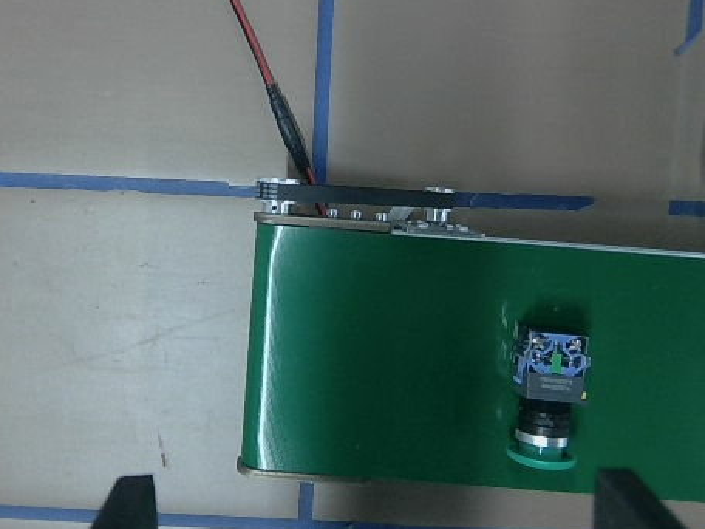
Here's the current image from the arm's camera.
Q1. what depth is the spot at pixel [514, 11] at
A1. 18.7 inches

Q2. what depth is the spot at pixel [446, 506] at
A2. 20.5 inches

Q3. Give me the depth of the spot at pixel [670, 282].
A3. 16.9 inches

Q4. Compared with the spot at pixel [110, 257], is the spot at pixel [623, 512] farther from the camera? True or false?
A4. False

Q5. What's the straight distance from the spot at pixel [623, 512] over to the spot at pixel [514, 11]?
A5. 15.9 inches

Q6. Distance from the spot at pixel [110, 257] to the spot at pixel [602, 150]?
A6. 13.5 inches

